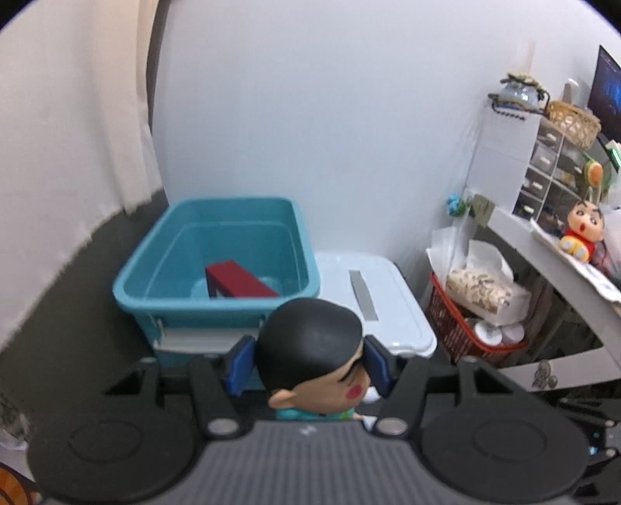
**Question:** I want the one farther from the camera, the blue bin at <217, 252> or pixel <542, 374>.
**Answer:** the blue bin at <217, 252>

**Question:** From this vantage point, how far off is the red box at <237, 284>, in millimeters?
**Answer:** about 314 millimeters

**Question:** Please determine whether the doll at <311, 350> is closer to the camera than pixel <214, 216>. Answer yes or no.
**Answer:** yes

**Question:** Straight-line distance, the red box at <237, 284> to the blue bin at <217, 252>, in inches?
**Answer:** about 7.4 inches

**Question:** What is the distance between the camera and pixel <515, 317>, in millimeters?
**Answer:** about 358 millimeters

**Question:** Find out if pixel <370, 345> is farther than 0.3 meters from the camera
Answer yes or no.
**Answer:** no

